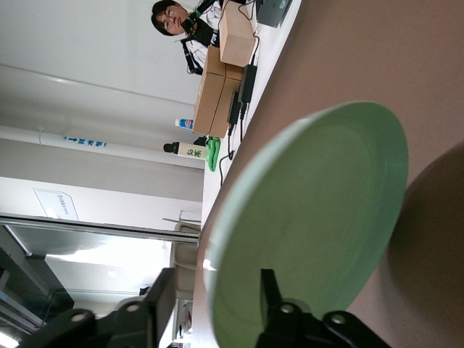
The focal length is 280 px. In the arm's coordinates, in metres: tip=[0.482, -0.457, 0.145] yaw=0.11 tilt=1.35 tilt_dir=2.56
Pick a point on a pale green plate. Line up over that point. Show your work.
Pale green plate: pixel (309, 212)
Going straight down, the gripper lands at: (423, 292)
Gap right in the picture ≈ 0.029 m (measured parallel to the ground, though from here the point appears left of the landing spot)
Gap up in the picture ≈ 0.039 m
Picture right, in the arm's axes = (cos(yaw), sin(yaw)) = (cos(0.11), sin(0.11)) = (0.994, 0.110)
Picture up, in the arm's axes = (-sin(yaw), cos(yaw)) = (-0.110, 0.994)
Move = gap right × picture right + gap up × picture up = 0.029 × (0.994, 0.110) + 0.039 × (-0.110, 0.994) = (0.025, 0.042) m
New position = tip + move = (0.482, -0.457) + (0.025, 0.042) = (0.507, -0.415) m
Length of the move = √(0.025² + 0.042²) = 0.049 m
Lined up before moving (within 0.02 m)? 0.049 ≥ 0.02, so no
